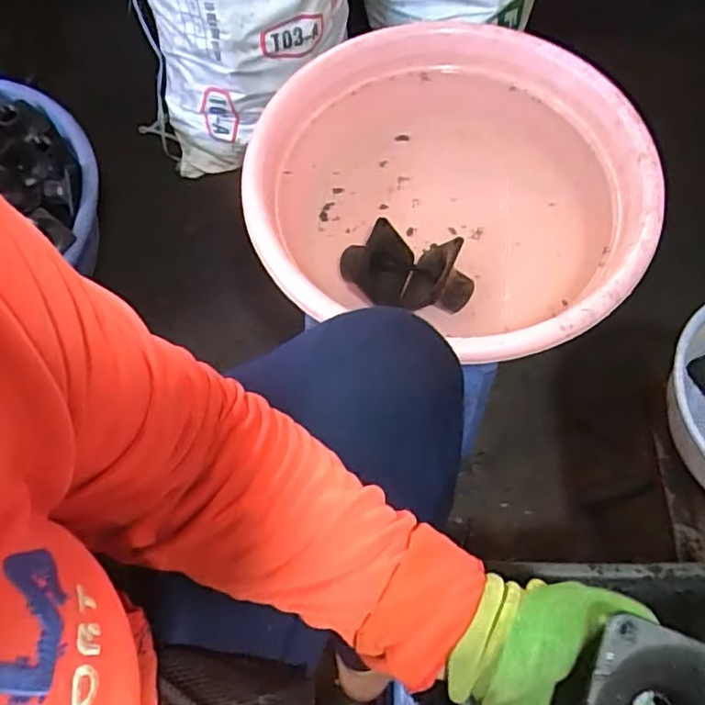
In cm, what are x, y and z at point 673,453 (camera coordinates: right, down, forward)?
(34.1, 10.8, 65.2)

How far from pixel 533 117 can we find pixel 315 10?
1.911ft

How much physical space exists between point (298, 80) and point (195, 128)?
669mm

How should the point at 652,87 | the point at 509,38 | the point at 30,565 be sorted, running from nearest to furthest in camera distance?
the point at 30,565 < the point at 509,38 < the point at 652,87

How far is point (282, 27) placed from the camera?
3.683 feet

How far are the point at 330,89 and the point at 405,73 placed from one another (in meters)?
0.10

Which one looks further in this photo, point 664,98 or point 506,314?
point 664,98

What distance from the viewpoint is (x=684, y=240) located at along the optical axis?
79.81 inches

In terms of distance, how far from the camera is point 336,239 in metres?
0.73

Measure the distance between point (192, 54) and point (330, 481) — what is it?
109.7 cm

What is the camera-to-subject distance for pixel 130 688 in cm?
21.1

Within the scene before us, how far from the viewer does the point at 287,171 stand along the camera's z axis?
0.71m

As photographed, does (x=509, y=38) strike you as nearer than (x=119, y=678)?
No

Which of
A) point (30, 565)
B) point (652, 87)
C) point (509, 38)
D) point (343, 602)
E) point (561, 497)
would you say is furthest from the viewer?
point (652, 87)

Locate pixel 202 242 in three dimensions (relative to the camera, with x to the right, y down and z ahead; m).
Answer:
(-0.365, -0.267, 1.494)

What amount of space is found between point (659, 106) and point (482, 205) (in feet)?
4.42

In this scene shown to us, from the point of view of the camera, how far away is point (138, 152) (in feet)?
4.83

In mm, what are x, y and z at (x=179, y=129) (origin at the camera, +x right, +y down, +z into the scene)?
(-377, -486, 1339)

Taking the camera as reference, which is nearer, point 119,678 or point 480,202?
point 119,678

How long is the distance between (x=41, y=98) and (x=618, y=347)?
4.083 ft

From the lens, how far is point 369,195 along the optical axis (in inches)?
29.90

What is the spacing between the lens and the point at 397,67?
76.4 cm

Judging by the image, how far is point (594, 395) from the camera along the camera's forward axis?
1.31 m
